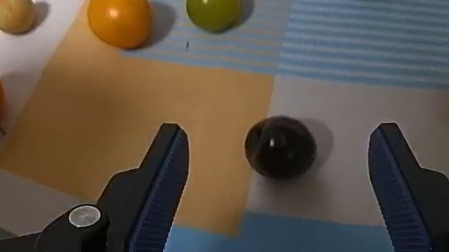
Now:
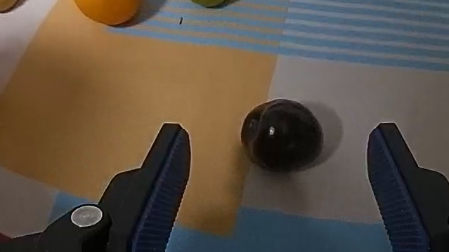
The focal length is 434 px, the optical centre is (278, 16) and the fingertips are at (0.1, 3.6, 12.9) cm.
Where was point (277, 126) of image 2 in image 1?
[276, 138]
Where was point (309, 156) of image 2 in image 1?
[305, 165]
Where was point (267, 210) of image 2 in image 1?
[269, 214]
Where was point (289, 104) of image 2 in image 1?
[286, 120]
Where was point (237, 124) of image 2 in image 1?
[240, 137]
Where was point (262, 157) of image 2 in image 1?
[264, 166]
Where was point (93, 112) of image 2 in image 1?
[108, 128]
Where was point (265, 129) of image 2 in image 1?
[266, 141]
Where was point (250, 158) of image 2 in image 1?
[253, 168]
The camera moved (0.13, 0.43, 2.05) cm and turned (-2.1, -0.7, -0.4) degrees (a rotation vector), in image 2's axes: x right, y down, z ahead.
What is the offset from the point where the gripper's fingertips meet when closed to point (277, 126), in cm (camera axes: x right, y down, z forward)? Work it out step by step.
Match in image 1: (276, 138)
Lens distortion: small
Corrected for the turn = (276, 138) rotated by (2.1, 0.7, 0.4) degrees = (281, 121)
Disparity in y = 121 - 126 = -5 px, too small to triangulate
Depth ~ 13.4 cm
Right of the camera = (x - centre x) * depth / focal length = (277 - 278) * 13.4 / 434 = 0.0 cm
Down from the camera = (y - centre y) * depth / focal length = (126 - 16) * 13.4 / 434 = 3.4 cm
From the fingertips = (right, down, depth) - fingertips = (0.0, 3.4, 13.4) - (0.1, 3.6, 12.9) = (-0.1, -0.2, 0.5) cm
If I closed now, would that point be between the fingertips? maybe
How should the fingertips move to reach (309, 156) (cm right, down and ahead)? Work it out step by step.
Match in image 1: (305, 165)
Lens distortion: small
Corrected for the turn = (305, 165) rotated by (2.1, 0.7, 0.4) degrees = (309, 148)
Disparity in y = 148 - 156 = -8 px, too small to triangulate
Depth ~ 13.6 cm
Right of the camera ~ 1.0 cm
Down from the camera ~ 4.6 cm
From the fingertips = (right, down, depth) - fingertips = (1.0, 4.6, 13.6) - (0.1, 3.6, 12.9) = (0.9, 1.0, 0.7) cm
If I closed now, would that point be between the fingertips? maybe
